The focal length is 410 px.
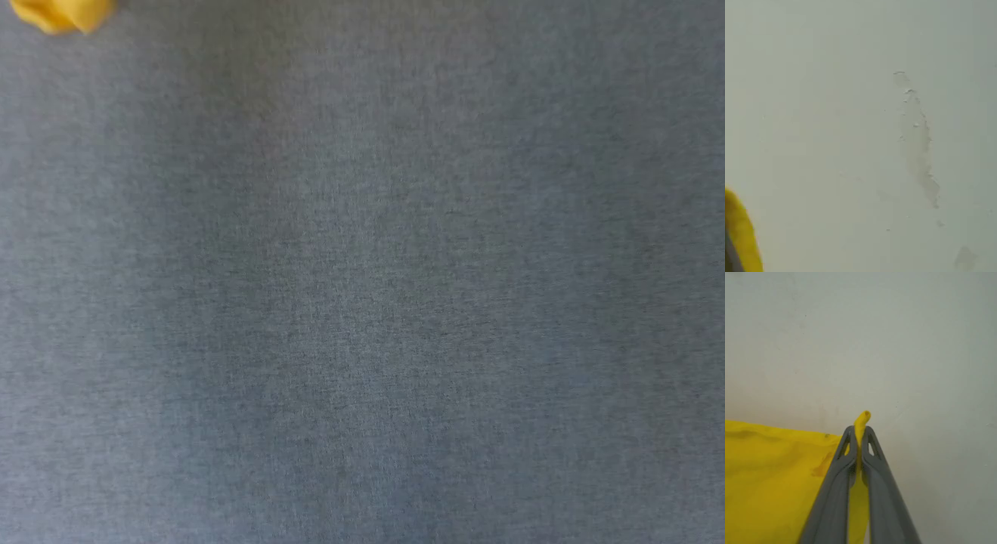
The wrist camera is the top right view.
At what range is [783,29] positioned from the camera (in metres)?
0.344

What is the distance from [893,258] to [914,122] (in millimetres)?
111

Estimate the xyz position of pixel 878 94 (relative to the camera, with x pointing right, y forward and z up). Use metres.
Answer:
(0.012, 0.370, 0.033)

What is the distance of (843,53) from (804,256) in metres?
0.168

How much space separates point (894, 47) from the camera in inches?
15.02

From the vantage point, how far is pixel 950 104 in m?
0.393

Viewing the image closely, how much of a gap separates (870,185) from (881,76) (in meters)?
0.091

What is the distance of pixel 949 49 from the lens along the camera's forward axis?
0.401 meters

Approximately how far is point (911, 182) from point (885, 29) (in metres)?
0.129

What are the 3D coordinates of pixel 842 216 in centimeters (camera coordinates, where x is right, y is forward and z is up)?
(-1.4, 34.2, -6.4)

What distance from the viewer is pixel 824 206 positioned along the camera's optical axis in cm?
33.7

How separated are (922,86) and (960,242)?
0.429ft

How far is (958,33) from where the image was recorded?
406 millimetres

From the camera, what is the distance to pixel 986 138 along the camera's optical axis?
0.402m

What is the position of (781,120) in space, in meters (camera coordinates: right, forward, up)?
(-0.061, 0.334, 0.013)

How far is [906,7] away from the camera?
39.0 cm

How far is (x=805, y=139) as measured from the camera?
1.115 feet
